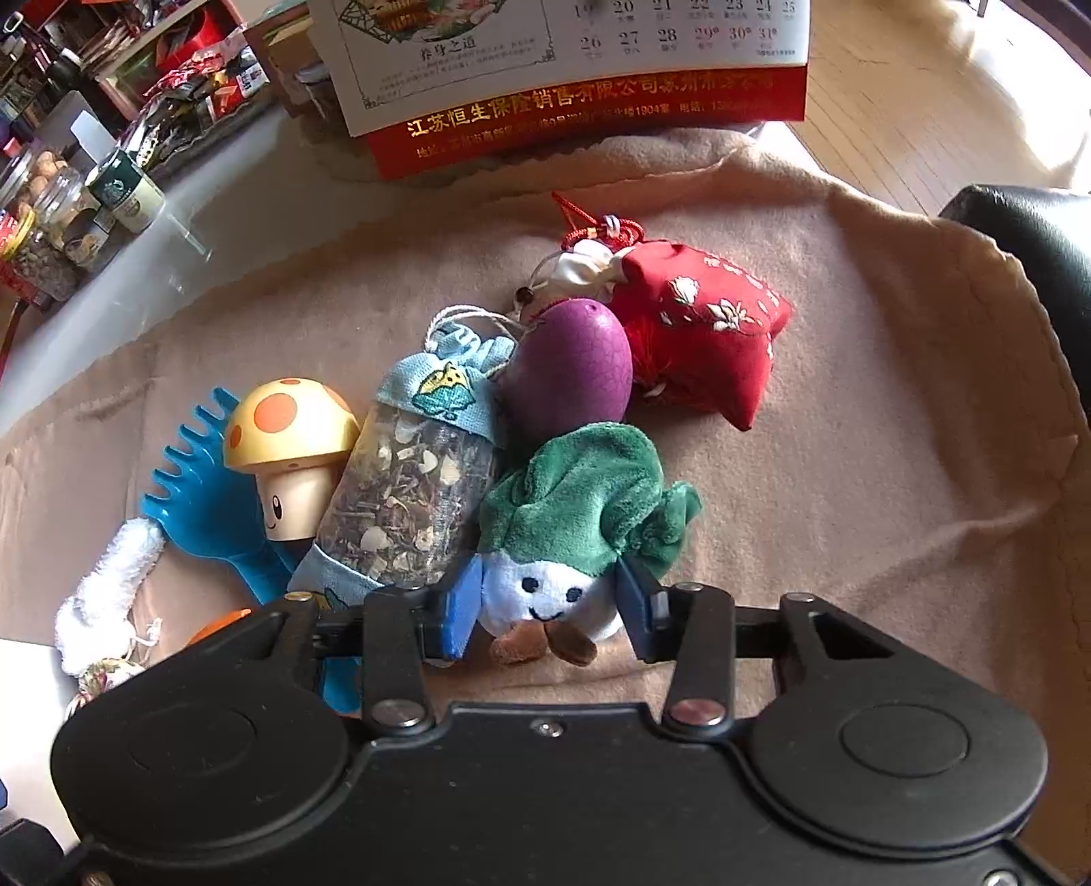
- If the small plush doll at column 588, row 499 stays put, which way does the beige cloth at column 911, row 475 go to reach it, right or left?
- Left.
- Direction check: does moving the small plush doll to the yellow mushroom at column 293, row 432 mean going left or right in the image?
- Left.
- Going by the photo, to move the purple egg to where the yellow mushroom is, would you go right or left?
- Left.
